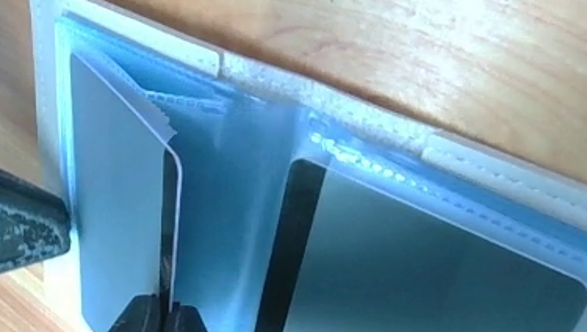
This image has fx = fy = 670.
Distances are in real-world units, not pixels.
How far do you reckon the point at column 454, row 16 is from the point at column 249, row 163? No need to be exact. 2 inches
Range to the point at column 454, row 16? No need to be exact. 5 inches
What is the depth value of the point at column 445, row 185? No need to be exact. 5 inches
Which is closer to where the photo was taken from, the point at column 357, row 259 or the point at column 550, row 143? the point at column 550, row 143
